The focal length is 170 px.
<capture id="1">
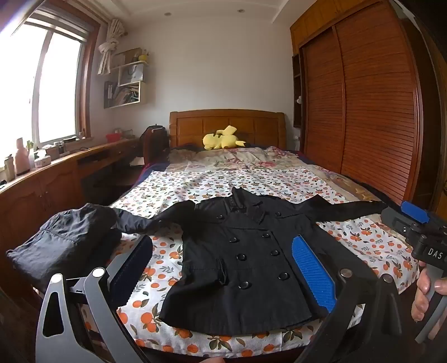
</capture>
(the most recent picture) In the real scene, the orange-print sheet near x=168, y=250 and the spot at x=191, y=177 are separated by 708 millimetres, point to point.
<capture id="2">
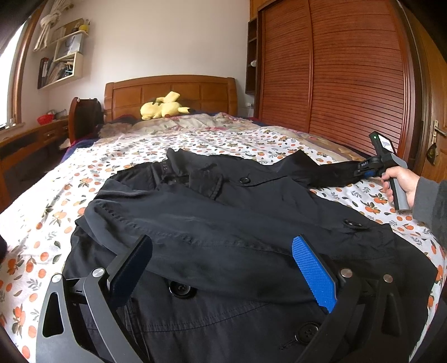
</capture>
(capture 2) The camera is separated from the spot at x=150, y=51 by 1324 millimetres.
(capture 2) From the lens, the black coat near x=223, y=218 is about 258 millimetres away.
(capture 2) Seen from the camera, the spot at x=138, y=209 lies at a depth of 271 millimetres.
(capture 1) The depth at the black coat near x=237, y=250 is 467 millimetres.
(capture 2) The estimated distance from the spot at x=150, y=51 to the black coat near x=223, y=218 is 2054 millimetres.
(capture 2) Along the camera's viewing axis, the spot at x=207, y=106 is 1728 millimetres out.
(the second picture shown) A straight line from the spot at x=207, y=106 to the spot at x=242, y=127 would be 709 millimetres long.
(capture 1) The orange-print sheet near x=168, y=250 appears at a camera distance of 483 millimetres.
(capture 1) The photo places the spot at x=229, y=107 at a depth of 2048 millimetres.
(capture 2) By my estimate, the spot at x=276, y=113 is 1373 millimetres from the camera.
